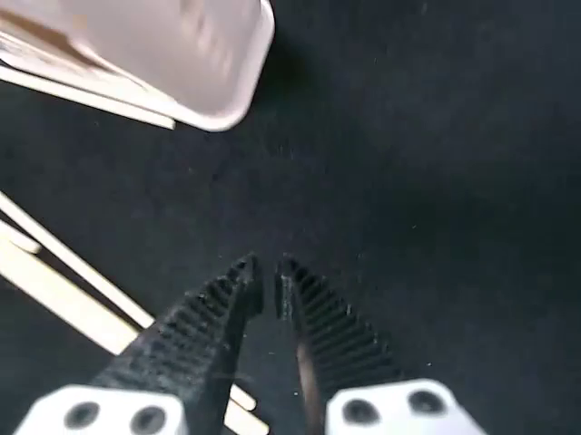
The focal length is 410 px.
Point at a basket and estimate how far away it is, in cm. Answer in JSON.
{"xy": [204, 63], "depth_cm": 16.5}
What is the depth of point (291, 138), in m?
0.21
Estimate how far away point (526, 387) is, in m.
0.20
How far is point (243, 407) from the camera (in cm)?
21.3
